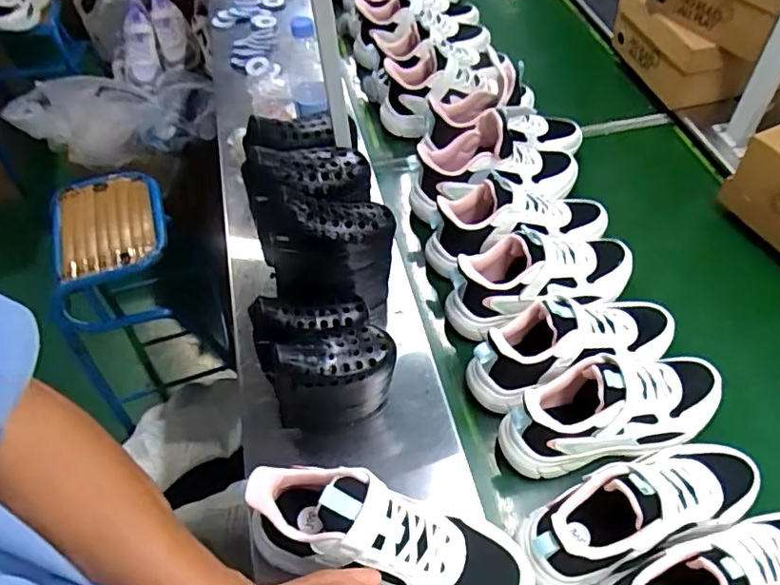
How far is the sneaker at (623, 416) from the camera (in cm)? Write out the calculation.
Edge pixels: (496, 437), (722, 378)
Physical span parallel to the image plane ≈ 25.8 cm
Span in pixels = √((722 - 496)² + (437 - 378)²) = 234 px
Focal length ≈ 560 px
Distance = focal length · physical span / span in pixels = 560 · 25.8 / 234 = 61.7 cm
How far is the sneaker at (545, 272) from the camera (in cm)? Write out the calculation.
Edge pixels: (445, 309), (631, 250)
Physical span parallel to the image plane ≈ 25.8 cm
Span in pixels = √((631 - 445)² + (309 - 250)²) = 195 px
Distance = focal length · physical span / span in pixels = 560 · 25.8 / 195 = 74.1 cm
